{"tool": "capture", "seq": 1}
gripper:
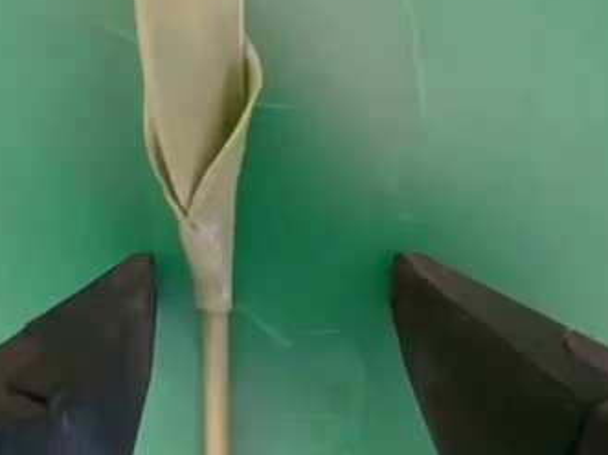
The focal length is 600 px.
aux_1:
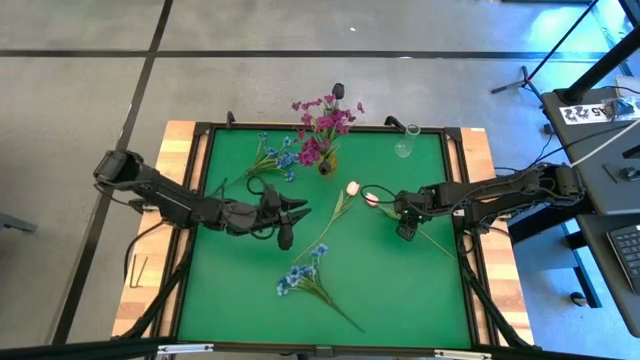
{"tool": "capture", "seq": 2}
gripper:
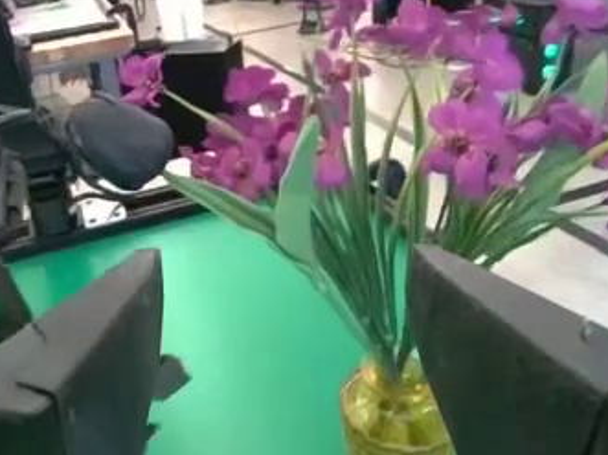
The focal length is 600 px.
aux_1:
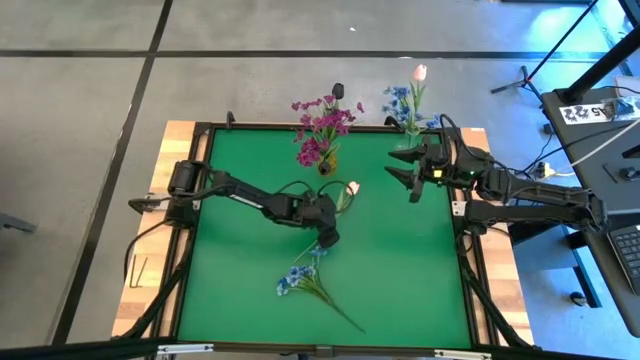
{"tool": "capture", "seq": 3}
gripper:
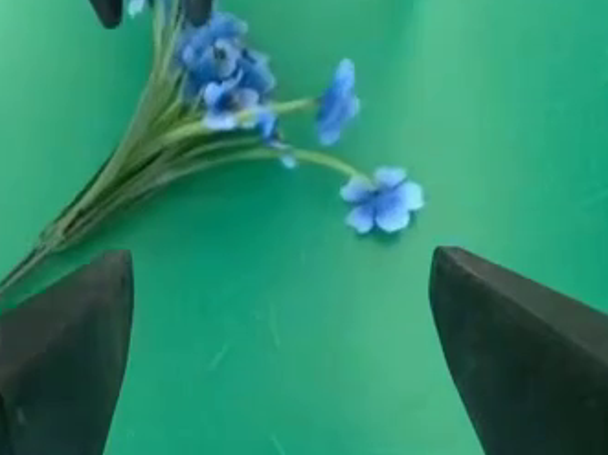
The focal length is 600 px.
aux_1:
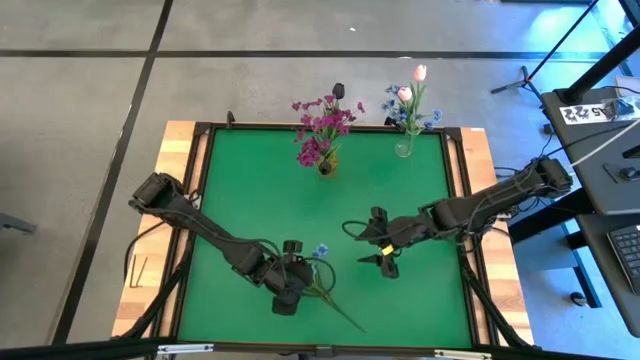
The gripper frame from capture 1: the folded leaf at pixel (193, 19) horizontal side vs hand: left
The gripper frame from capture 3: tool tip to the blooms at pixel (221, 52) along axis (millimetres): 207
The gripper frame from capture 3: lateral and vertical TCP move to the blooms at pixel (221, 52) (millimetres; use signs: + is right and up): (-10, +9)
